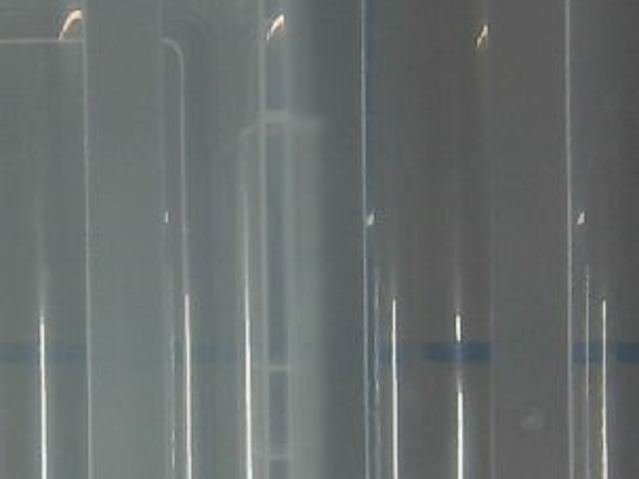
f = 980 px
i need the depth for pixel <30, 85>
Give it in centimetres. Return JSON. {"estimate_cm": 46.1}
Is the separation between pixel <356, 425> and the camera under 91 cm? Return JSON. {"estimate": true}
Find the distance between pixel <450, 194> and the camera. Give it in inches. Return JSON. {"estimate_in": 19.1}
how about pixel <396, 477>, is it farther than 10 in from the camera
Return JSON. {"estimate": true}
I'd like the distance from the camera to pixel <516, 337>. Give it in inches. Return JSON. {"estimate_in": 19.2}
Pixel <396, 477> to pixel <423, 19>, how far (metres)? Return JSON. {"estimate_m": 0.223}
